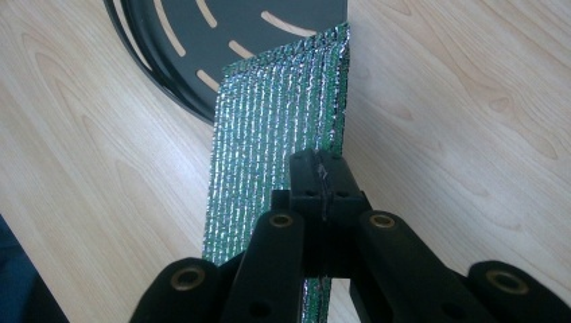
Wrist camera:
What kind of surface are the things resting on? Light wood-grain surface
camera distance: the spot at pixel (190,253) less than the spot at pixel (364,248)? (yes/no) No.
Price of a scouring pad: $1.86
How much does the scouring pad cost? It costs $1.86
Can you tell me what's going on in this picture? A black gripper is reaching over a flat, shimmery green and silver striped item with a ribbed texture. Behind it is part of a dark, rounded object with slots cut through it, and everything is set against a pale wood-grain surface.
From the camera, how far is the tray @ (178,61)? Around 27.5 cm.
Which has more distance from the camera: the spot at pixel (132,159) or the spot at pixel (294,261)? The spot at pixel (132,159).
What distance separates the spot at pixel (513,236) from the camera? Around 22.5 cm.
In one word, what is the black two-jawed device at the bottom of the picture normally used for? Gripping
